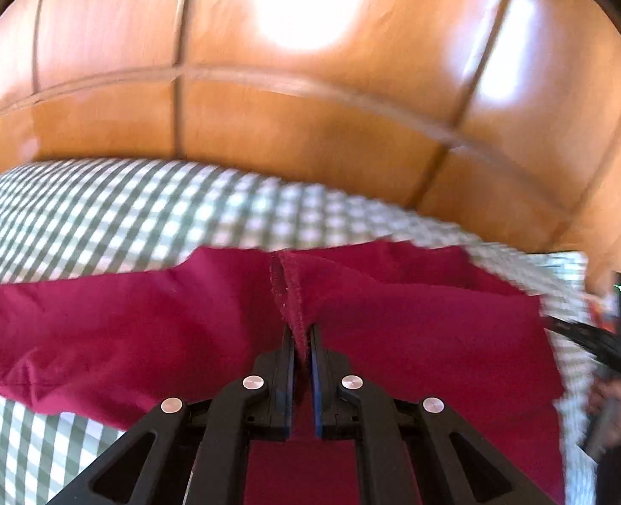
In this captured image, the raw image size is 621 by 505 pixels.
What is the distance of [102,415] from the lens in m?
0.100

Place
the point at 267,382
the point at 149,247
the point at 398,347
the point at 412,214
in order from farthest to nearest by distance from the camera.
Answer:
the point at 412,214
the point at 149,247
the point at 398,347
the point at 267,382

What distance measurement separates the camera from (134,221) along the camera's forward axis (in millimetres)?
213

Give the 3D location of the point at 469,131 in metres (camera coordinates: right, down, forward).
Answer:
(0.234, -0.181, 0.301)

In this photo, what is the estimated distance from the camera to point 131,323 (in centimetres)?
15.1

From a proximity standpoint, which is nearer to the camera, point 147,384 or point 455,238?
point 147,384

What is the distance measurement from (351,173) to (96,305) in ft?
1.169

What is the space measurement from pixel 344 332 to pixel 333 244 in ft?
0.369

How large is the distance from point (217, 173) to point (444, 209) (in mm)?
357

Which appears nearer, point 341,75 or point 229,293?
point 229,293

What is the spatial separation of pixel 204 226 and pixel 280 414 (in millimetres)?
201

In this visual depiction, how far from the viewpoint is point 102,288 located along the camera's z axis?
0.521ft

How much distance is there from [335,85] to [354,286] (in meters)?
0.263

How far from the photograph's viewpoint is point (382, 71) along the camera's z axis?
0.265 meters

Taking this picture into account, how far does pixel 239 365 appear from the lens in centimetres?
14.9

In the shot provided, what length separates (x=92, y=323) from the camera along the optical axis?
5.45 inches

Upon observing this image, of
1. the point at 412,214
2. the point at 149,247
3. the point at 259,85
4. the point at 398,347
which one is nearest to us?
the point at 398,347

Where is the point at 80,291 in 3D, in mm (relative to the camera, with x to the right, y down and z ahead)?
(-189, 29, 150)

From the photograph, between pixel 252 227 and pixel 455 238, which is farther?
pixel 455 238

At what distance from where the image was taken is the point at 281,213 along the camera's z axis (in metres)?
0.266

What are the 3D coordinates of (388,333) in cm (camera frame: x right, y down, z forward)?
(5.5, 5.6, 17.0)

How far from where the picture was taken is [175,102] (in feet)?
0.967

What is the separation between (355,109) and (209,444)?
362 mm
